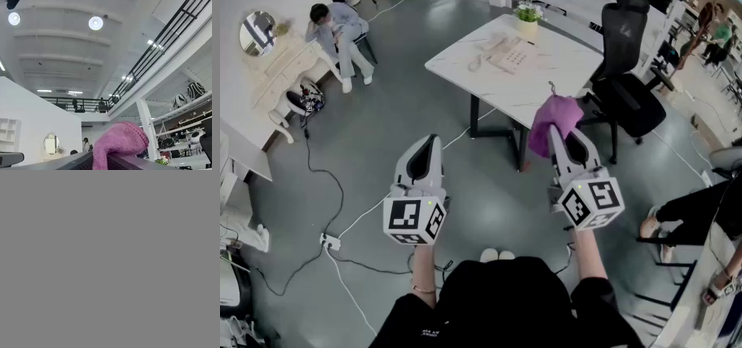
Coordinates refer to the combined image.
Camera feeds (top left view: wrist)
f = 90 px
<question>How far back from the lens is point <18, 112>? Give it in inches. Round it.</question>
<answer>74 inches</answer>
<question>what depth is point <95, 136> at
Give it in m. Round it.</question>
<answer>4.84 meters</answer>
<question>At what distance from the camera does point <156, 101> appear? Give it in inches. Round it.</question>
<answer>150 inches</answer>
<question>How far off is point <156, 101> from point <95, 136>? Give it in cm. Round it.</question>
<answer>395 centimeters</answer>
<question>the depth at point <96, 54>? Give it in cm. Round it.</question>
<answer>592 centimeters</answer>
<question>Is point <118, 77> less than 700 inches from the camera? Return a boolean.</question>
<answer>true</answer>
